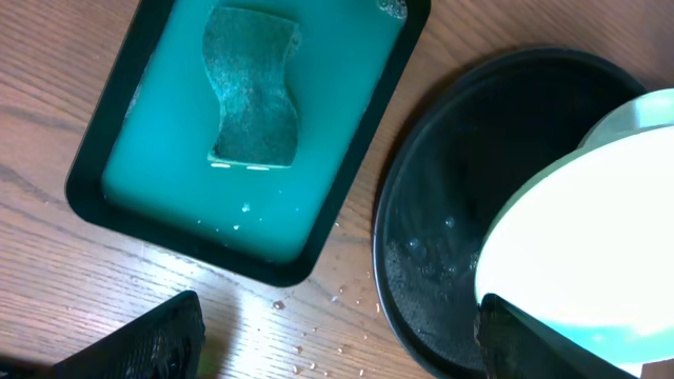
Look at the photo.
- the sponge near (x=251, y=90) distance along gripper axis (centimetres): 19.4
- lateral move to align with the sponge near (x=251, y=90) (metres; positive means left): +0.066
